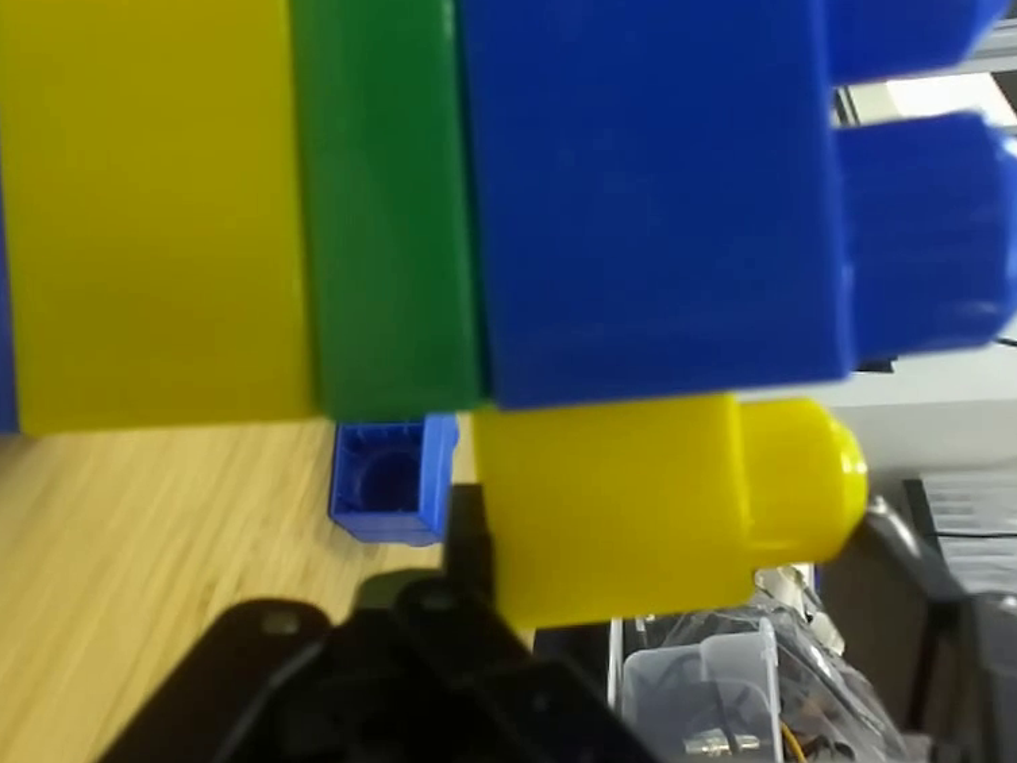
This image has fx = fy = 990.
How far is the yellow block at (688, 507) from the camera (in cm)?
14.8
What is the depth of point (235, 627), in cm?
11.3
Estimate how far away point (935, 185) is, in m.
0.107
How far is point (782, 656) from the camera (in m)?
1.001
